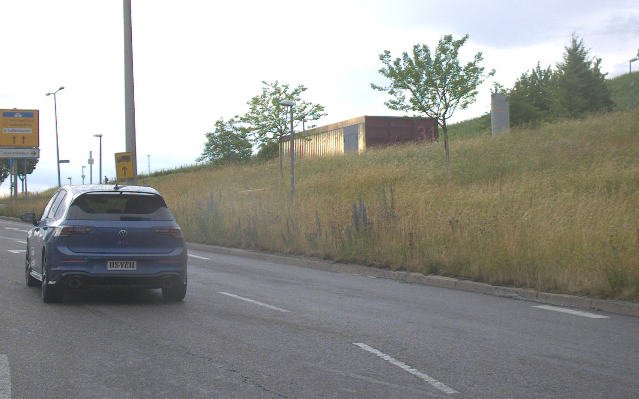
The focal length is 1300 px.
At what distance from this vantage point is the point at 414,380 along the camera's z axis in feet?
31.6

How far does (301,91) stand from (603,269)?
38823 mm

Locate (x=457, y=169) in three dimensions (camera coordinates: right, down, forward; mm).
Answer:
(4880, -1046, 46133)

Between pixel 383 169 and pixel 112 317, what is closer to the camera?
pixel 112 317

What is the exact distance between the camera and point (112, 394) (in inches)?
360

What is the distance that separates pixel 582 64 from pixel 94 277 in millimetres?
64839

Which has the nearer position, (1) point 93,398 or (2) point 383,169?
(1) point 93,398

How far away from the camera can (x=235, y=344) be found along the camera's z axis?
11.8 m

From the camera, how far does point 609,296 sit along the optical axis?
53.6 feet

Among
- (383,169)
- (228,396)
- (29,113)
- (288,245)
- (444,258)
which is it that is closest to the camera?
(228,396)

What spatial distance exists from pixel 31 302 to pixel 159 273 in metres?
2.06

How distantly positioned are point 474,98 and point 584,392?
113ft

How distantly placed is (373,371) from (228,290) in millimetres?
8061

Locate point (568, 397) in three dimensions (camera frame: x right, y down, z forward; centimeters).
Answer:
(173, 136, 906)

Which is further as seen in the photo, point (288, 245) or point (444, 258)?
point (288, 245)

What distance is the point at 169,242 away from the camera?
1505 centimetres

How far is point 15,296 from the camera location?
16833mm

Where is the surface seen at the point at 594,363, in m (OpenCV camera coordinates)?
(2.30, 1.36, 10.92)

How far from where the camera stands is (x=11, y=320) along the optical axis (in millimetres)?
13965

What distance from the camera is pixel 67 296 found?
1510 cm

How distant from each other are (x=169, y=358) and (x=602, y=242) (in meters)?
9.59

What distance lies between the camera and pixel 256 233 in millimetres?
28996

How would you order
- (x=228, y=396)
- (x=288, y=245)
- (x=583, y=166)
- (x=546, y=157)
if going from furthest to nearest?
(x=546, y=157), (x=583, y=166), (x=288, y=245), (x=228, y=396)
